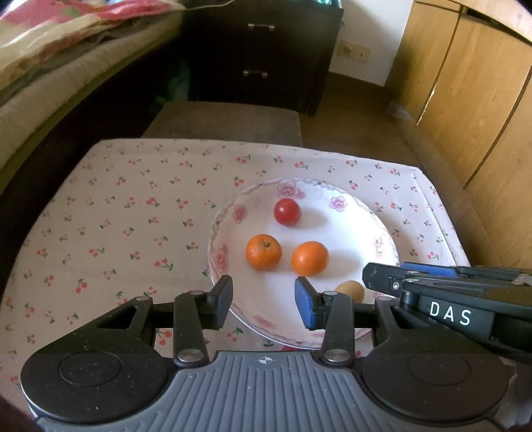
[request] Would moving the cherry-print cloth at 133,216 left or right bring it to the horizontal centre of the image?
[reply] Right.
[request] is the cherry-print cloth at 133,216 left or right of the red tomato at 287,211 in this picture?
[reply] Left.
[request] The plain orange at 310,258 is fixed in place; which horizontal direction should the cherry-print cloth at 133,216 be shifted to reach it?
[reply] Right.
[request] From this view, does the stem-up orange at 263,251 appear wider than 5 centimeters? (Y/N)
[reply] N.
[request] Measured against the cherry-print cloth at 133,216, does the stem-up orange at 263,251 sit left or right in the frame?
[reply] Right.
